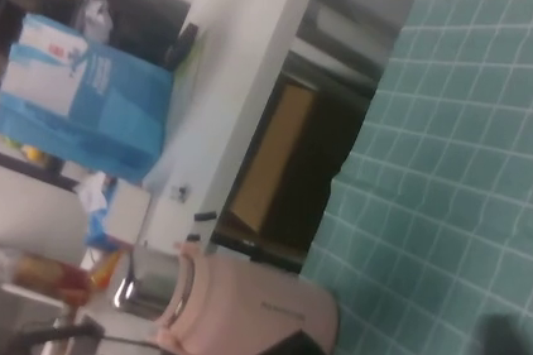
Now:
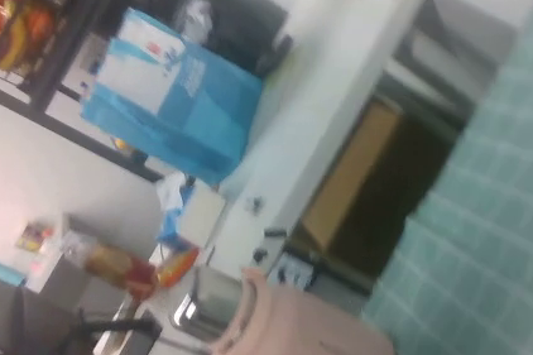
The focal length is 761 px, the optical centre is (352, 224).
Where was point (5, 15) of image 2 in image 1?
out of view
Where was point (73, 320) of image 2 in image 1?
[11, 336]
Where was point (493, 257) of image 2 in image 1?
[417, 200]
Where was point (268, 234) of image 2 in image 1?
[198, 219]
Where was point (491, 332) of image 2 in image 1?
[424, 268]
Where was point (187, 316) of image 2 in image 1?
[127, 296]
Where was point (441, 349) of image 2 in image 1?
[380, 293]
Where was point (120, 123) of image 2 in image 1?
[31, 130]
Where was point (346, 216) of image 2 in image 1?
[274, 199]
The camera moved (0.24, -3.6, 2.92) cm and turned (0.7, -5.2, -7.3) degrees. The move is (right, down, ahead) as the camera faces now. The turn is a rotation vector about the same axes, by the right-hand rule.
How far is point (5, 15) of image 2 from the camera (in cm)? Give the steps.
Match in image 1: out of view, so can't triangulate
Depth: about 218.6 cm
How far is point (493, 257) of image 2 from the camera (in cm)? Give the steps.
Match in image 1: (417, 200)
Lens distortion: small
With the camera's turn undone = (417, 200) rotated by (-0.7, 5.2, 7.3) degrees = (489, 222)
Disparity in y = 222 - 257 = -35 px
Pixels from centre = 222 - 224 = -2 px
Depth = (focal length * move down - pixels from centre * move ahead) / disparity = (761 * (-3.6) - (-2) * 2.92) / (-35) = (-2739.6 - (-5.84)) / (-35) = -2733.76 / (-35) = 78.1 cm
